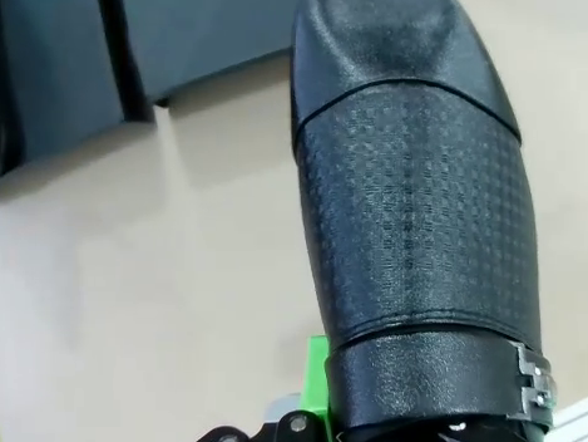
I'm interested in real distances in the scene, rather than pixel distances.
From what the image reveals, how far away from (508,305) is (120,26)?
0.369m

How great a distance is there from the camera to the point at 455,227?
111mm

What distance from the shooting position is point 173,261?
38.0 cm

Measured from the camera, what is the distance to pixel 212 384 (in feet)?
1.189

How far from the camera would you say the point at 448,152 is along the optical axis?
11.7 cm

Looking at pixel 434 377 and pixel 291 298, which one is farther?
pixel 291 298

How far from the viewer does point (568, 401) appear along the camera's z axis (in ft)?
1.031

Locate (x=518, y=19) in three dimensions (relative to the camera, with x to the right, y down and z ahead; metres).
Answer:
(0.204, -0.191, 0.360)

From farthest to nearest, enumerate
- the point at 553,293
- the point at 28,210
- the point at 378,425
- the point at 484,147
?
1. the point at 28,210
2. the point at 553,293
3. the point at 484,147
4. the point at 378,425

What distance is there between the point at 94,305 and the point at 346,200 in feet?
1.124

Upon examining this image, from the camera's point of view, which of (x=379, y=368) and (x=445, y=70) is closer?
(x=379, y=368)

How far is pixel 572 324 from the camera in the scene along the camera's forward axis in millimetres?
322

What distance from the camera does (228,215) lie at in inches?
14.86

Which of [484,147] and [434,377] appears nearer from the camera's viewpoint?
[434,377]

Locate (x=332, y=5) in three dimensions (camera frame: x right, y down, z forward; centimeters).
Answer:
(1.1, -6.9, 13.5)

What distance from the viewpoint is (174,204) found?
386 millimetres

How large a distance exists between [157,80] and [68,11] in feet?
0.368

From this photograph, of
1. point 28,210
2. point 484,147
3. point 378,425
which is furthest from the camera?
point 28,210

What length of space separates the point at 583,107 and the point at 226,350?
1.244 feet

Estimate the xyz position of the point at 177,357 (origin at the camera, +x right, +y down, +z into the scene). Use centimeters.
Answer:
(-10.1, 11.5, 37.0)

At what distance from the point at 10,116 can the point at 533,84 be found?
0.461 m

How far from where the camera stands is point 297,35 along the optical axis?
143 millimetres

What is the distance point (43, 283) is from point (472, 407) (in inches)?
16.57
